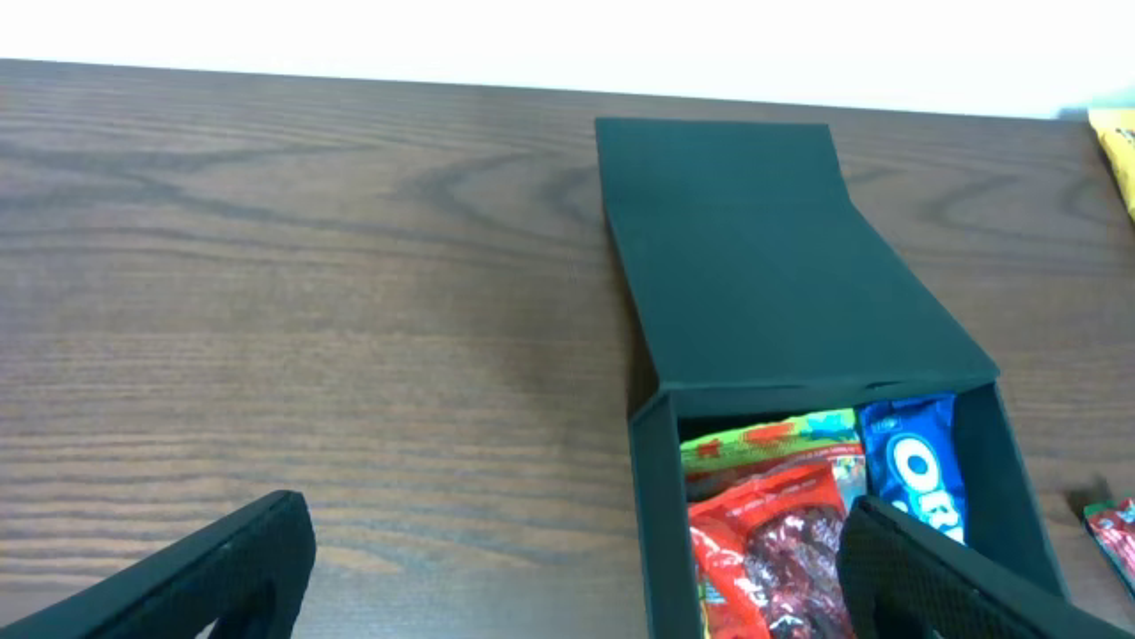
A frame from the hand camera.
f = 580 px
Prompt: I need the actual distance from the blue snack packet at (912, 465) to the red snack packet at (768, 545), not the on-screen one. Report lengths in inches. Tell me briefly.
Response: Approximately 4.2 inches.

